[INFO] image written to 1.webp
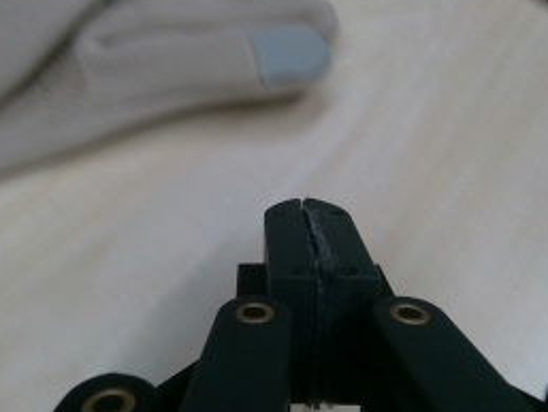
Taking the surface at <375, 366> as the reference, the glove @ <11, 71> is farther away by 96 millimeters.
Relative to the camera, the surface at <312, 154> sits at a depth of 154 millimeters.
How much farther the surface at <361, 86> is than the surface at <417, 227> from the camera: 24 millimeters.
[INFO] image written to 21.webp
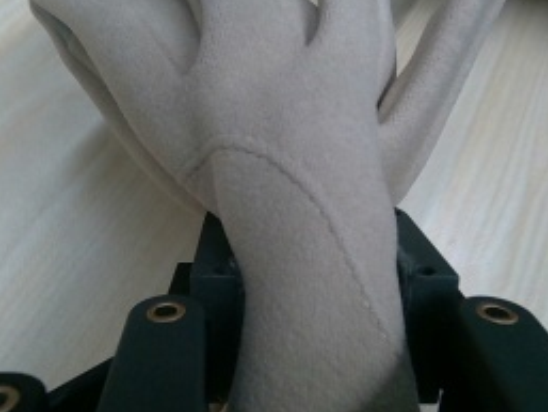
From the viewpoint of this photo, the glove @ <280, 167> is 86 millimeters away.
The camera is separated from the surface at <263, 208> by 85 millimeters.
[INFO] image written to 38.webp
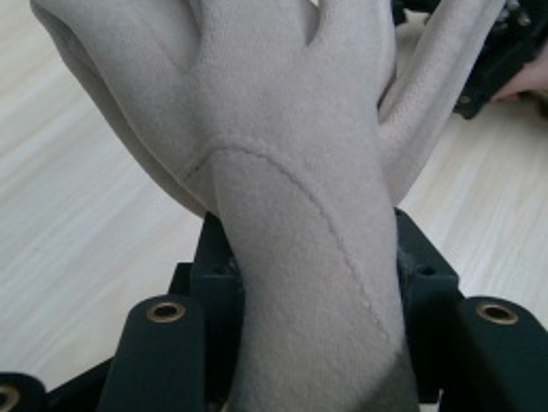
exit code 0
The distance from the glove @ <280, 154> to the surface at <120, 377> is 47 millimeters.
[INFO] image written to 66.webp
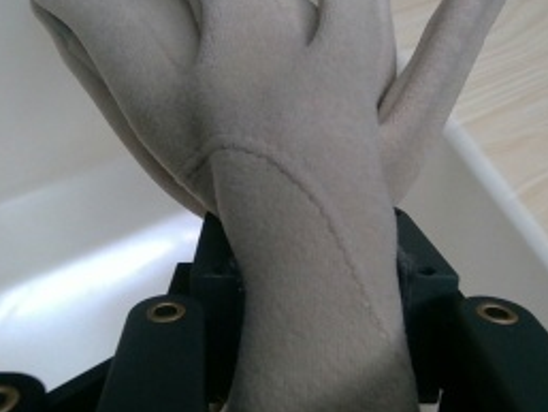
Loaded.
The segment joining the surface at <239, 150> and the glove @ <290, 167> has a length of 11 millimeters.
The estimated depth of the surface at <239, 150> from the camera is 90 millimeters.
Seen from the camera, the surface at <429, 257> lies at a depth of 88 millimeters.
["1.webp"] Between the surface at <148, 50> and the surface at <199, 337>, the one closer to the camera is the surface at <199, 337>.
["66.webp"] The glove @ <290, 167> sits 87 millimeters from the camera.
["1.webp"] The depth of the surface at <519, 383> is 124 millimeters.
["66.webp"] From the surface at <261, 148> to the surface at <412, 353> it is 46 millimeters.
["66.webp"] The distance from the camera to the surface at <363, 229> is 85 millimeters.
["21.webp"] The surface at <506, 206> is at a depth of 211 millimeters.
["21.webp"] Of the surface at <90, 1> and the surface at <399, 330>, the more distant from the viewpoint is the surface at <90, 1>.
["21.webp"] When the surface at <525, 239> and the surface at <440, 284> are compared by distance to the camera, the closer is the surface at <440, 284>.
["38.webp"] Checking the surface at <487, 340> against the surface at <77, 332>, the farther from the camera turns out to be the surface at <77, 332>.
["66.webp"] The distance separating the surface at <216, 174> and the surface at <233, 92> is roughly 17 millimeters.
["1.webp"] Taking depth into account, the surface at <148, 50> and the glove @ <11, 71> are 50 millimeters apart.
